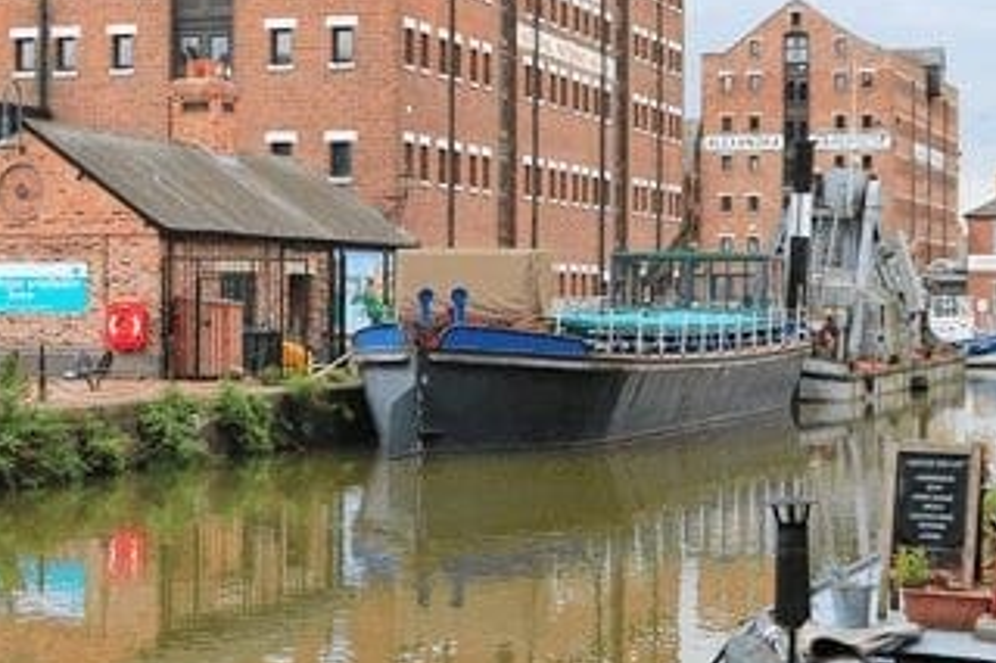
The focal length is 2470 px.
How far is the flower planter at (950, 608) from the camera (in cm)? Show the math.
Edges: (901, 605), (986, 611)
Actual span ≈ 32.2 cm
Apparent span = √((986 − 901)² + (611 − 605)²) = 85 px
Depth = focal length × actual span / apparent span = 2470 × 32.2 / 85 = 935.7 cm
